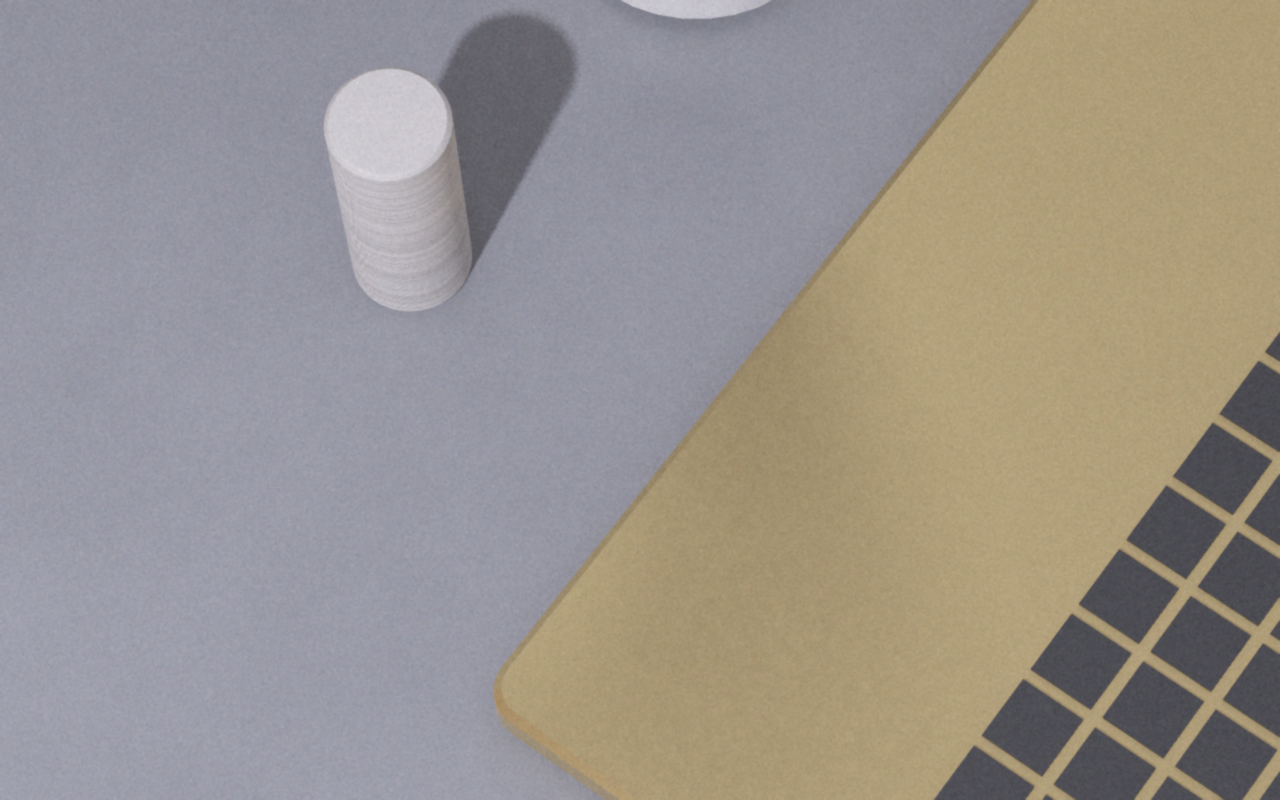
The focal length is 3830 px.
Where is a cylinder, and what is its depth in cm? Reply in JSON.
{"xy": [399, 187], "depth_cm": 83.8}
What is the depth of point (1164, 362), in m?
0.874
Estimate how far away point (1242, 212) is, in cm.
88.9
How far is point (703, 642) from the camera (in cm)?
85.0
